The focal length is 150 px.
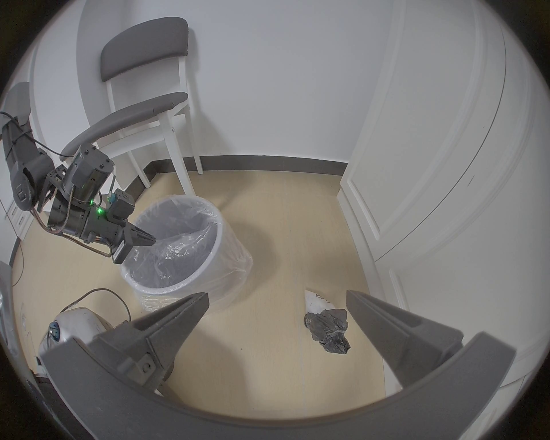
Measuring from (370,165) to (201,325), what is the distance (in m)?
0.73

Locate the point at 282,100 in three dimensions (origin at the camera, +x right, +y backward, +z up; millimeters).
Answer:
(31, -542, 533)

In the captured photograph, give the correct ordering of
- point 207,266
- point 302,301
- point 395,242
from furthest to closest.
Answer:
1. point 302,301
2. point 395,242
3. point 207,266

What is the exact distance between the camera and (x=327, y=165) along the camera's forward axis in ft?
2.68

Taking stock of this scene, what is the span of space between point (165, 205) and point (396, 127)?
2.098 ft

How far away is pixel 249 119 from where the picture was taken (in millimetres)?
605

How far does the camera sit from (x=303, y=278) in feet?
1.52

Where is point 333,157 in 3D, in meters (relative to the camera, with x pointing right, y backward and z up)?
(0.335, -0.773, 0.367)

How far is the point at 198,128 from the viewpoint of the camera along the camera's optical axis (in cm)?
61.1

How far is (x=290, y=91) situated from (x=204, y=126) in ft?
1.42

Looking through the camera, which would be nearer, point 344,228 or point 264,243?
point 264,243

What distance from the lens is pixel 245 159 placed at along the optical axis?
30.52 inches

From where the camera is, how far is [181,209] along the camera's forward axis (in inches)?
12.49

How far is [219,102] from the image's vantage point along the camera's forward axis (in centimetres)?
52.6

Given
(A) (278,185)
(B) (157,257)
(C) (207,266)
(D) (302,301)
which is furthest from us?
(A) (278,185)

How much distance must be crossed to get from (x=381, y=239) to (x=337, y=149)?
1.871 feet

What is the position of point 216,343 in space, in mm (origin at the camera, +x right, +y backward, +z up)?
(-158, -316, -334)

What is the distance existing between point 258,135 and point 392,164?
1.963 feet

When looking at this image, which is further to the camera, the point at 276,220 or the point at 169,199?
the point at 276,220

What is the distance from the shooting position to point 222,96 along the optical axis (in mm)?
507

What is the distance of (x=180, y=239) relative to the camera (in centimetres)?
32.1

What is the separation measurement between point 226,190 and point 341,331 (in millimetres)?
698

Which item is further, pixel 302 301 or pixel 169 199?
pixel 302 301
